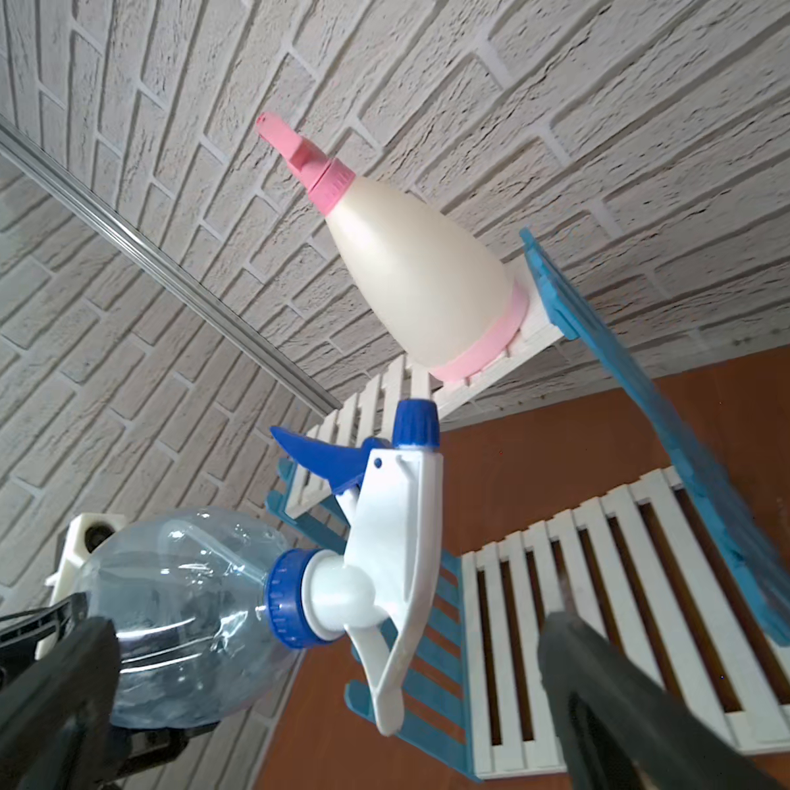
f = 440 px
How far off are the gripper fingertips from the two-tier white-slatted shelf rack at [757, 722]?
approx. 38.0cm

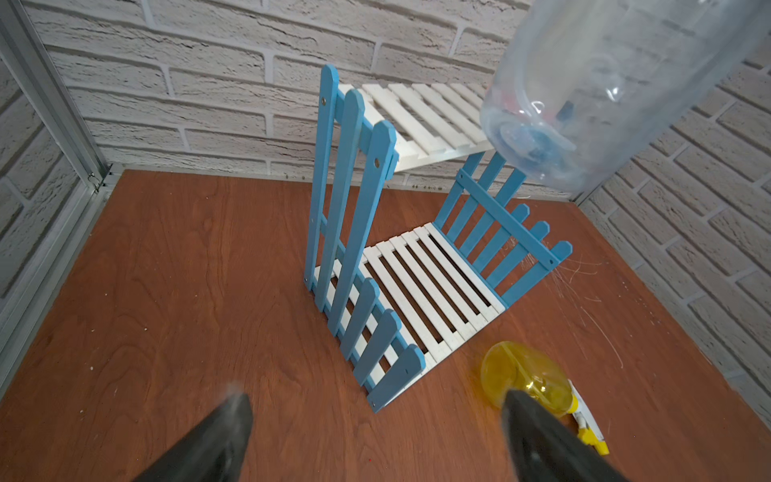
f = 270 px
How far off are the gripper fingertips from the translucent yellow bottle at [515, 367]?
approx. 32.4cm

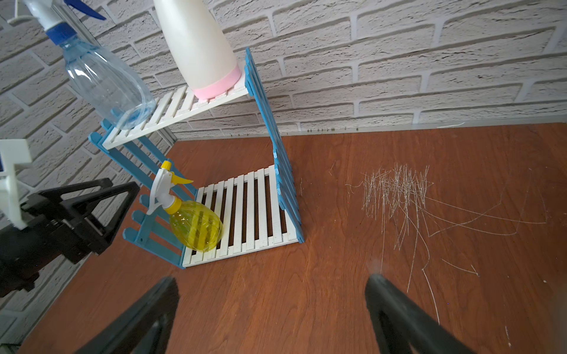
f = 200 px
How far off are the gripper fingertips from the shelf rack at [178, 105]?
approx. 33.9cm

